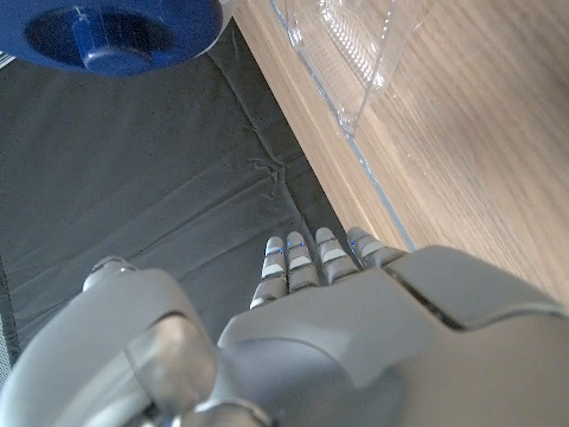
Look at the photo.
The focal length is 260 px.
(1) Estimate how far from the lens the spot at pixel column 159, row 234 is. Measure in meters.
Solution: 0.627
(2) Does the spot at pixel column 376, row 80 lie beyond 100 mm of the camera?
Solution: yes
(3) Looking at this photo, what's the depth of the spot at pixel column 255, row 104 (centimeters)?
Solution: 67.6
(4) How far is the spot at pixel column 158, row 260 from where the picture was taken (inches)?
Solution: 24.2
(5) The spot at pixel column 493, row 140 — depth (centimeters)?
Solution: 17.2
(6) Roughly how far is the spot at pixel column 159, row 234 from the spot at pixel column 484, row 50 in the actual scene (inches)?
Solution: 25.4
